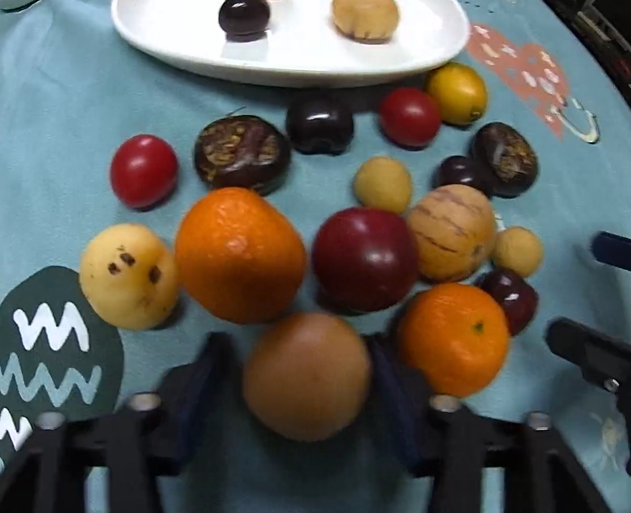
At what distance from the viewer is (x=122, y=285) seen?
0.303 feet

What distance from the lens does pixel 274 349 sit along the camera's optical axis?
0.327 feet

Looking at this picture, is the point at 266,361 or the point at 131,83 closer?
the point at 266,361

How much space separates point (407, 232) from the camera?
113 mm

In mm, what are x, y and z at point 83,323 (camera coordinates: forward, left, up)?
(109, 94, -28)

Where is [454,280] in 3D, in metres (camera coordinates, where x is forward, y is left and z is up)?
(0.128, -0.057, -0.010)

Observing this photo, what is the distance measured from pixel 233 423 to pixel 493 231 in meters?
0.127

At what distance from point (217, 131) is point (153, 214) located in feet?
0.149

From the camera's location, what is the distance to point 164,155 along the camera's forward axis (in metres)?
0.122

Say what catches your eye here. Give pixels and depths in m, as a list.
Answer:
- white oval plate (429, 45): 0.184 m
- bench (22, 126): 0.133 m
- smaller orange (453, 337): 0.100 m
- large orange (239, 254): 0.096 m
- dark plum (243, 14): 0.151 m

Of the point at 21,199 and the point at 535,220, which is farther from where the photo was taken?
the point at 535,220

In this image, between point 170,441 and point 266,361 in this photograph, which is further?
point 266,361

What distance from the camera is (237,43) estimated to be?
0.168m

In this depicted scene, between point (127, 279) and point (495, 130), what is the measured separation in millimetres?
187

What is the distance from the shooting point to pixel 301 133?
0.468ft

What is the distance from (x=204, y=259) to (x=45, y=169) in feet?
0.401

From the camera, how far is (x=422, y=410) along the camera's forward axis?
7.8cm

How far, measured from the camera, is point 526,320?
12.5 centimetres
